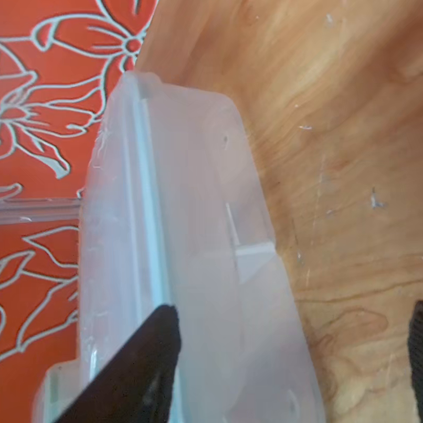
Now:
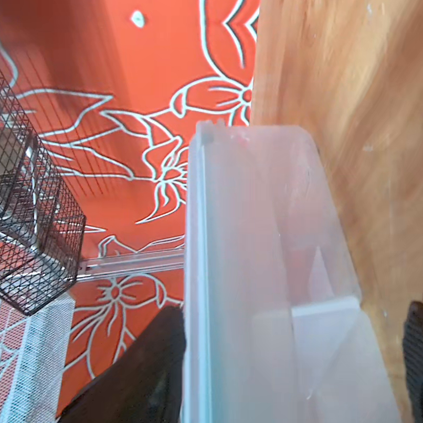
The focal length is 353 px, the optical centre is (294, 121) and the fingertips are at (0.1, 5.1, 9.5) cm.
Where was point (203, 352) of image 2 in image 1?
[156, 295]
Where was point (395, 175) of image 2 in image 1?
[331, 151]
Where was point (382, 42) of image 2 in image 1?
[338, 48]
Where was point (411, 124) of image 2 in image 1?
[354, 117]
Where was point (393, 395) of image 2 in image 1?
[298, 315]
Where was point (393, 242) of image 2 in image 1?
[318, 202]
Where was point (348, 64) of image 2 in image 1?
[296, 54]
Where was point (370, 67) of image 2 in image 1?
[321, 64]
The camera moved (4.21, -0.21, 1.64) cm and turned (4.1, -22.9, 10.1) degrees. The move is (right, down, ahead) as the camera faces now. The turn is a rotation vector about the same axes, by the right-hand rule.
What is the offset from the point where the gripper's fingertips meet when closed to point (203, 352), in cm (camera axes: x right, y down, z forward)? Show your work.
Match in image 1: (156, 295)
Lens distortion: small
Corrected for the turn = (156, 295) rotated by (-4.1, 22.9, -10.1) degrees = (334, 326)
Shift in x = 334 - 203 = 131 px
Pixels from centre = 334 - 294 = 40 px
Depth = (focal length · move right - pixels from centre · move ahead) / shift = (353 · 4.21 - 40 · 1.64) / 131 = (1486.13 - 65.6) / 131 = 1420.53 / 131 = 10.8 cm
Right of the camera ≈ -2.8 cm
Down from the camera ≈ 6.6 cm
From the fingertips = (right, down, depth) - fingertips = (-2.8, 6.6, 10.8) - (0.1, 5.1, 9.5) = (-2.9, 1.5, 1.3) cm
Between the fingers? no
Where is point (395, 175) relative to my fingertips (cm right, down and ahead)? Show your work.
Match in image 1: (331, 151)
Lens distortion: small
Corrected for the turn = (331, 151) rotated by (-4.1, 22.9, -10.1) degrees = (497, 161)
Shift in x = 497 - 395 = 102 px
Pixels from centre = 497 - 294 = 203 px
Depth = (focal length · move right - pixels from centre · move ahead) / shift = (353 · 4.21 - 203 · 1.64) / 102 = (1486.13 - 332.92) / 102 = 1153.21 / 102 = 11.3 cm
Right of the camera = (x - centre x) · depth / focal length = (395 - 294) · 11.3 / 353 = 3.2 cm
Down from the camera = (y - centre y) · depth / focal length = (175 - 121) · 11.3 / 353 = 1.7 cm
From the fingertips = (right, down, depth) - fingertips = (3.2, 1.7, 11.3) - (0.1, 5.1, 9.5) = (3.1, -3.4, 1.8) cm
Between the fingers? no
